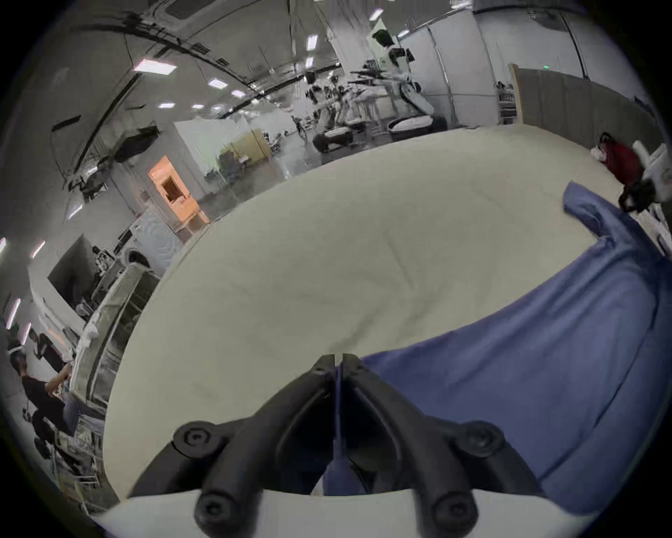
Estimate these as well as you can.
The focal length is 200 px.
Question: how far away is pixel (x=267, y=249) from the camera in this shot
Answer in m. Roughly is fine. Leave out the unit.
Answer: 0.40

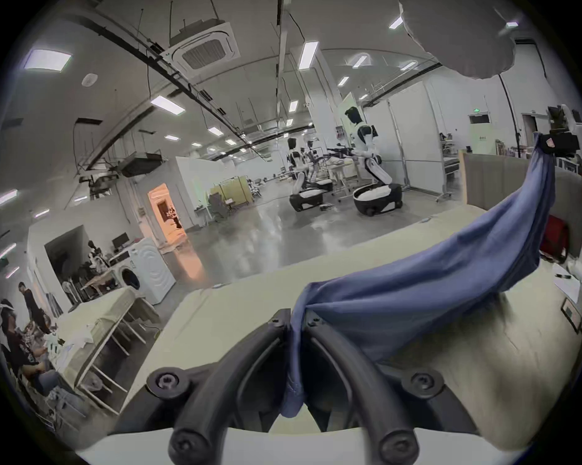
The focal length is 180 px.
Question: how far away is pixel (x=326, y=249) from the camera in this shot
Answer in m. Roughly is fine. Leave out the unit.
Answer: 1.93

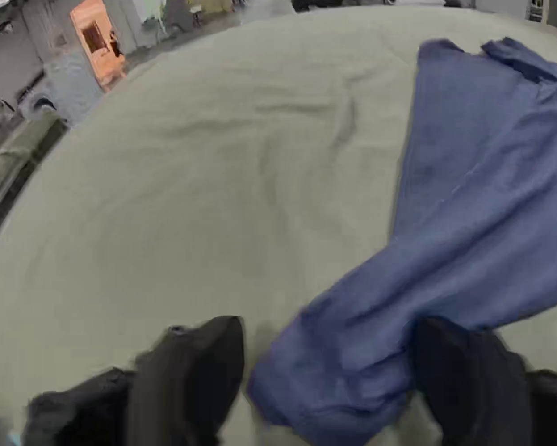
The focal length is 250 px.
Question: how far away is pixel (x=120, y=148) from the camera in this shot
Answer in m. Roughly is fine. Leave out the unit.
Answer: 0.31

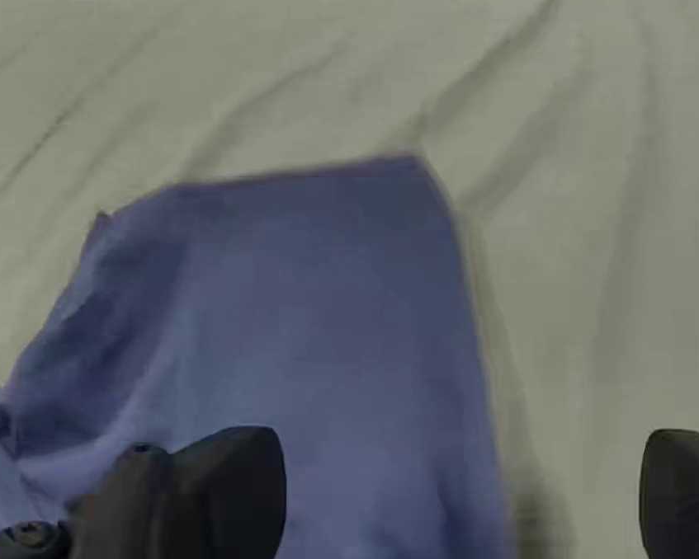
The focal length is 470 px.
Question: how far away is pixel (x=455, y=250) from the camera in this shot
Answer in m. Roughly is fine. Leave out the unit.
Answer: 0.18

